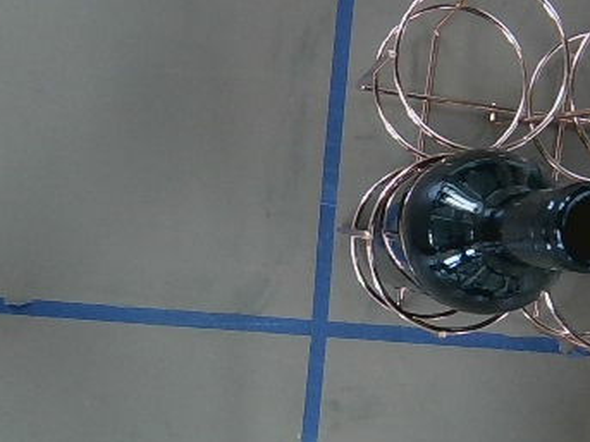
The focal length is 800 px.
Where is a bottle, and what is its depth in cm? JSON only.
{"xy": [484, 234], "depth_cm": 31.2}
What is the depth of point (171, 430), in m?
0.49
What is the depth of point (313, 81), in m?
0.49
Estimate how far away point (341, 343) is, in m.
0.50
